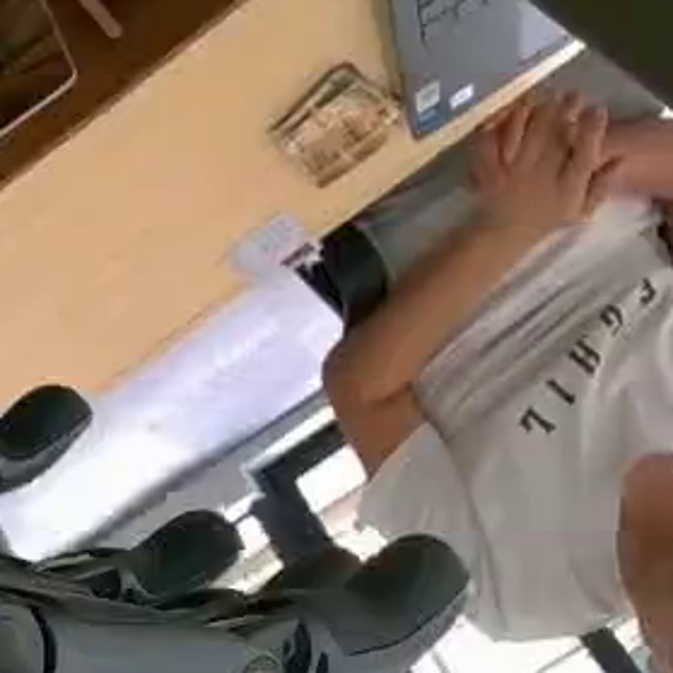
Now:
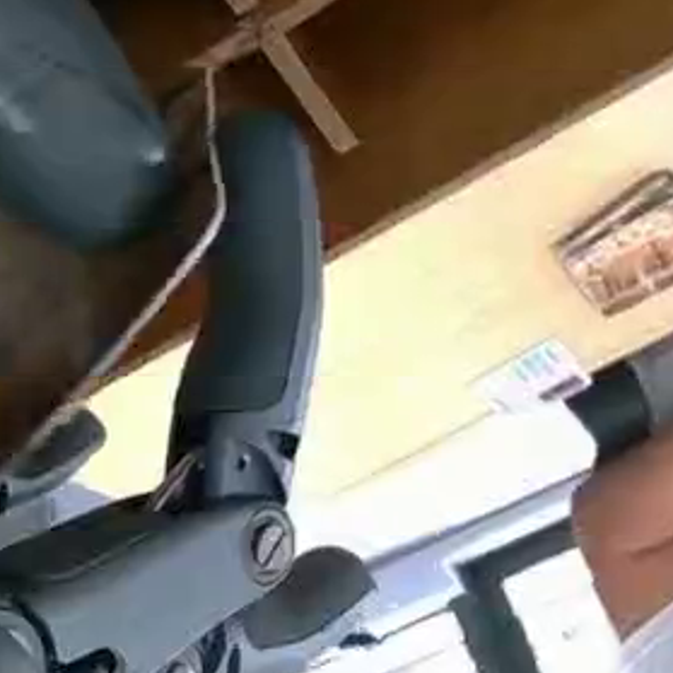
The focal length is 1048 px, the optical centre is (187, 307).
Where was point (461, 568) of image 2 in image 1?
[258, 473]
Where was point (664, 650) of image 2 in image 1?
[403, 476]
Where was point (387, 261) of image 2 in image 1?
[147, 151]
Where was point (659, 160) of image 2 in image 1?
[339, 54]
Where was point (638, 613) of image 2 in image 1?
[381, 452]
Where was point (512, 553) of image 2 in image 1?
[297, 456]
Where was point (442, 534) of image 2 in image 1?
[237, 443]
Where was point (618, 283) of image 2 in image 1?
[325, 158]
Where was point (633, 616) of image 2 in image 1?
[377, 454]
